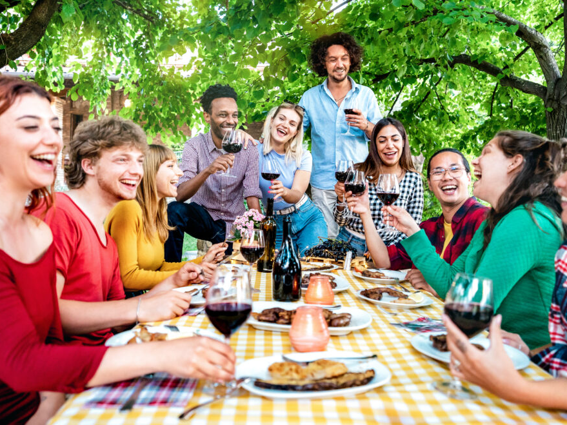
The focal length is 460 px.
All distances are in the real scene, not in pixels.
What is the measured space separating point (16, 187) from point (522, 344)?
5.05ft

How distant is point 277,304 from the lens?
1690 millimetres

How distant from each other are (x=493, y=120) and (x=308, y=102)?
4276mm

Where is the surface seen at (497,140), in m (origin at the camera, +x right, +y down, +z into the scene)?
(1.02, -0.34, 2.15)

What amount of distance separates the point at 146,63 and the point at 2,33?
191cm

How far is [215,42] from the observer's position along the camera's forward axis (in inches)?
183

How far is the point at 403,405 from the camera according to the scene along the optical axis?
94 centimetres

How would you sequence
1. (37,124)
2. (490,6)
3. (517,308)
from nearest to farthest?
1. (37,124)
2. (517,308)
3. (490,6)

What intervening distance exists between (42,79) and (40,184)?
20.8 ft

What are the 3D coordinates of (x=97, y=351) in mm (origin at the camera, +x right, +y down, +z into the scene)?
(-413, 307, 1017)

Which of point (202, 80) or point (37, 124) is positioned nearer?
point (37, 124)

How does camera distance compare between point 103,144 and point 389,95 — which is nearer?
point 103,144

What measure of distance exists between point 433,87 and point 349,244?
3663 mm

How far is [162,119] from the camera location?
704cm

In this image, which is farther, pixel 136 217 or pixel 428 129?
pixel 428 129

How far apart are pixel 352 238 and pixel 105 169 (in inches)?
87.2

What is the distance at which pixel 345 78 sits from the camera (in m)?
4.59

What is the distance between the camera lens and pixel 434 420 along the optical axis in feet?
2.93

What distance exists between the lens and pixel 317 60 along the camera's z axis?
17.3 ft

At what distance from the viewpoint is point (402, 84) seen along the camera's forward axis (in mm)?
6452

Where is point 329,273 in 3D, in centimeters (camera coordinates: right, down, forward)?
(25, 33, 244)

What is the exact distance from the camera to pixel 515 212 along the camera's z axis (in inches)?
70.4

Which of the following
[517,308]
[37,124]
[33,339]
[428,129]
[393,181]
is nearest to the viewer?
[33,339]
